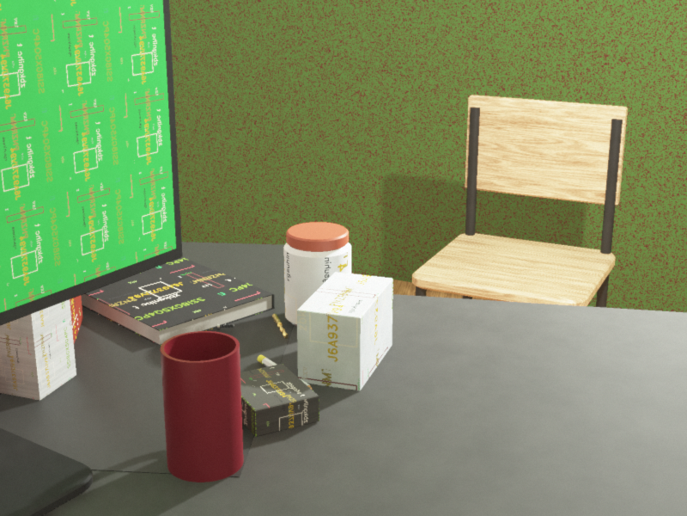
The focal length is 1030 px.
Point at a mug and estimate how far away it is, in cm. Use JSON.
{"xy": [202, 405], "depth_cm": 86.4}
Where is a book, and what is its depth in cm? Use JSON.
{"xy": [177, 300], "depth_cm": 124.5}
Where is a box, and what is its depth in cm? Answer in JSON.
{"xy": [344, 330], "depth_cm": 104.1}
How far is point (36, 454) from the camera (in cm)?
91.2
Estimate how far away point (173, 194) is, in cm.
101.0
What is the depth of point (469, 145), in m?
2.818
